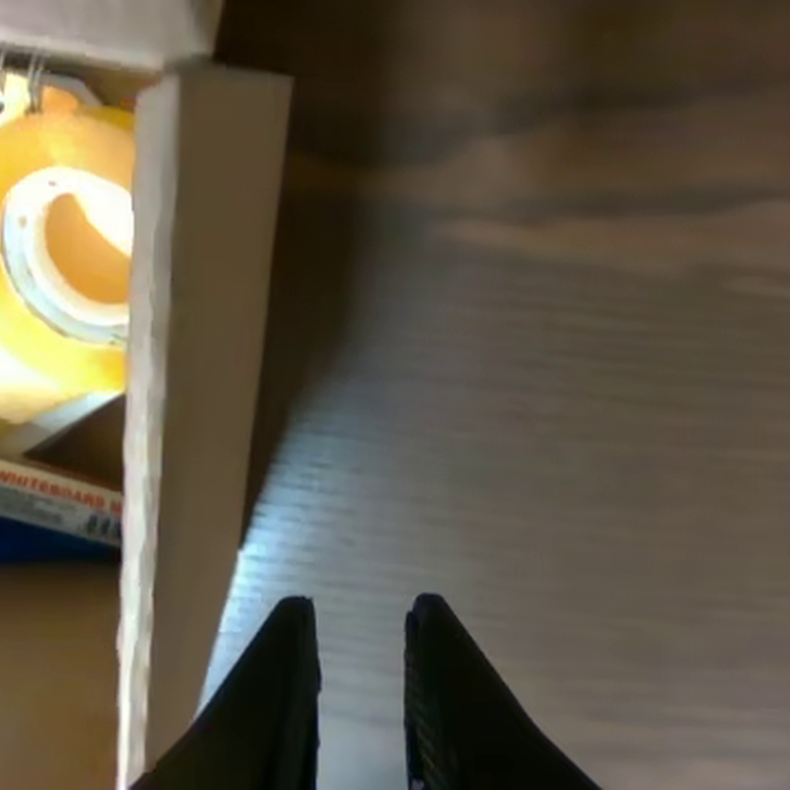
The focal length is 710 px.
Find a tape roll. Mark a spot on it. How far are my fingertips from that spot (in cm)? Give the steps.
Where the fingertips would meet: at (358, 653), depth ≈ 9.5 cm
Tape roll: at (38, 207), depth ≈ 16.3 cm
Ahead = object depth - fingertip depth = 16.3 - 9.5 = 6.8 cm
Right of the fingertips ≈ -7.4 cm
Down from the fingertips ≈ -7.7 cm
Straight-line distance = √(ahead² + right² + down²) = √(6.8² + (-7.4)² + (-7.7)²) = 12.7 cm
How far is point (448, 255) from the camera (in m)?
0.17
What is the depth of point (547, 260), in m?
0.17
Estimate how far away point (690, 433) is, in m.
0.19
